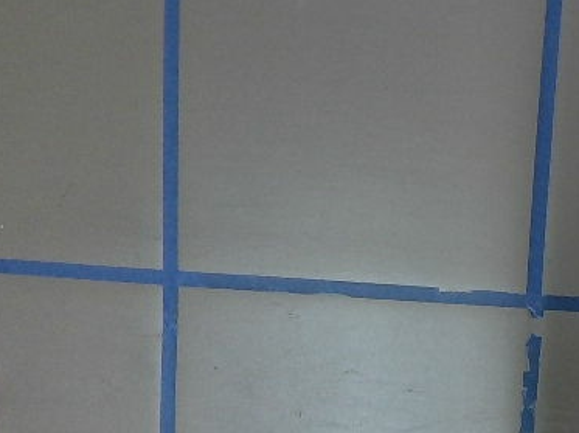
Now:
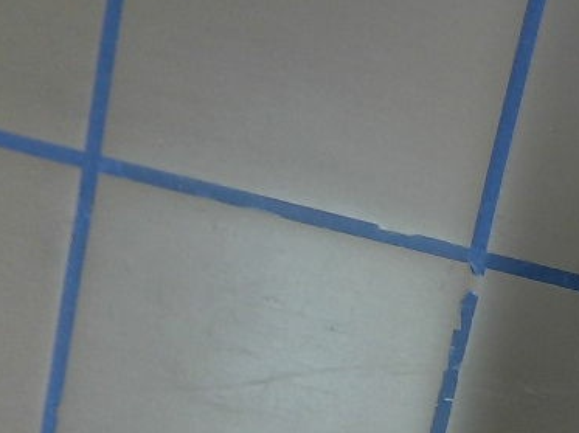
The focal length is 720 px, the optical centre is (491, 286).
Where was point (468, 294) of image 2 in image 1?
[531, 336]
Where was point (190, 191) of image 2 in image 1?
[261, 287]
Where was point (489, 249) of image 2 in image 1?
[544, 292]
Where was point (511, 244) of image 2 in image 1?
[564, 284]
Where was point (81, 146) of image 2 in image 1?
[159, 266]
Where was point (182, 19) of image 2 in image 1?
[230, 133]
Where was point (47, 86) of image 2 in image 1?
[119, 214]
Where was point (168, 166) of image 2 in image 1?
[238, 267]
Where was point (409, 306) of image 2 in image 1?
[478, 357]
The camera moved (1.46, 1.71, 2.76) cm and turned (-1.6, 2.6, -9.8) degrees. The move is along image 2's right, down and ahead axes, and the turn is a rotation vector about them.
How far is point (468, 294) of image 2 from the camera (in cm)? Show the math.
Match in image 1: (531, 336)
Lens distortion: small
With the camera's turn undone = (531, 336) rotated by (1.6, -2.6, 9.8) degrees = (491, 319)
Disparity in y = 319 − 294 = 25 px
Pixels from centre = 319 − 286 = 33 px
Depth = (focal length × move down − pixels from centre × move ahead) / disparity = (720 × 1.71 − 33 × 2.76) / 25 = (1231.2 − 91.08) / 25 = 1140.12 / 25 = 45.6 cm
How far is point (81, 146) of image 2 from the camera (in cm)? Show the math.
Match in image 1: (159, 266)
Lens distortion: small
With the camera's turn undone = (159, 266) rotated by (1.6, -2.6, 9.8) degrees = (128, 185)
Disparity in x = 128 − 81 = 47 px
Pixels from centre = 128 − 491 = -363 px
Depth = (focal length × move right − pixels from centre × move ahead) / disparity = (720 × 1.46 − (-363) × 2.76) / 47 = (1051.2 − (-1001.88)) / 47 = 2053.08 / 47 = 43.7 cm
